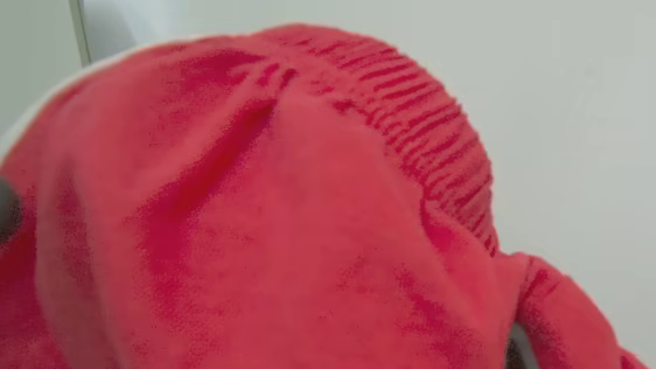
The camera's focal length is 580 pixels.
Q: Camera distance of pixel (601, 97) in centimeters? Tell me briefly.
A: That's 55.4 centimeters.
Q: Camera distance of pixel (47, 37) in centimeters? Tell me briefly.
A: That's 78.0 centimeters.
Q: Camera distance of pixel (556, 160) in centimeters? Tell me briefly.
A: That's 59.7 centimeters.
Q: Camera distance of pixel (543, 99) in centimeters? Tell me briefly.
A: That's 59.9 centimeters.
